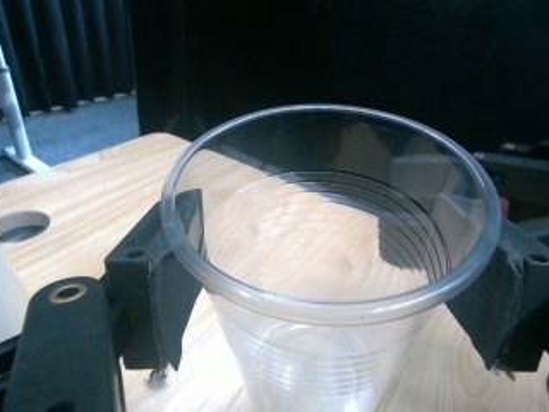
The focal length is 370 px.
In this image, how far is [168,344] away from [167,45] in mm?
1468

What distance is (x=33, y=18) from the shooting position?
1.862 metres

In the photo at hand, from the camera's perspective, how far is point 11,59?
1849 mm

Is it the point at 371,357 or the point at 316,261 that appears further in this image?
the point at 316,261

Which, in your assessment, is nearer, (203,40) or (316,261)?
(316,261)

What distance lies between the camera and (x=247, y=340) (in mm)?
81

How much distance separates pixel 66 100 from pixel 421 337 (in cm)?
236.6

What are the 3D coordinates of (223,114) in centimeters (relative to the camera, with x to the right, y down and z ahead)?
(-22.3, -40.6, 165.5)

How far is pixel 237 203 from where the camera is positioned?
13.3 centimetres

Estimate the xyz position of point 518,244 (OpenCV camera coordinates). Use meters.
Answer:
(0.051, 0.008, 0.076)

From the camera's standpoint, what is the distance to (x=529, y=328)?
0.245 ft

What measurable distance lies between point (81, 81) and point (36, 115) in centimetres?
32.4

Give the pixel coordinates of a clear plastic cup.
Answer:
[323, 284]

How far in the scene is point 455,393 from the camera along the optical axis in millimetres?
247

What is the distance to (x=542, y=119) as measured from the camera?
90.4 cm

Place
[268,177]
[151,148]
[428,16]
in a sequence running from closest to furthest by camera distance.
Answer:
[268,177] → [151,148] → [428,16]

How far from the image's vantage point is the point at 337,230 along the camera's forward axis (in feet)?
0.530

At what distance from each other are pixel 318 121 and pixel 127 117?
2.259m
